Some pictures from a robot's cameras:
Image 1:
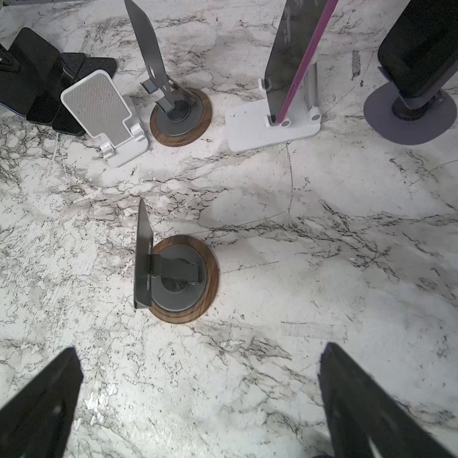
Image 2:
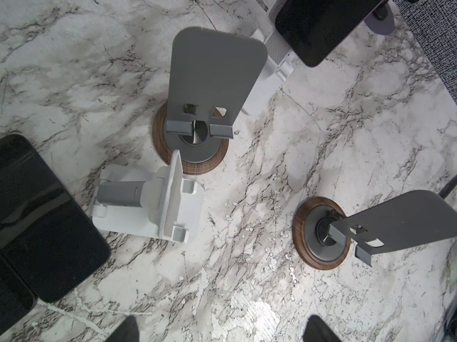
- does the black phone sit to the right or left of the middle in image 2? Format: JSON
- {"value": "left"}
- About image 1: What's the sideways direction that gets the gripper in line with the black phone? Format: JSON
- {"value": "right"}
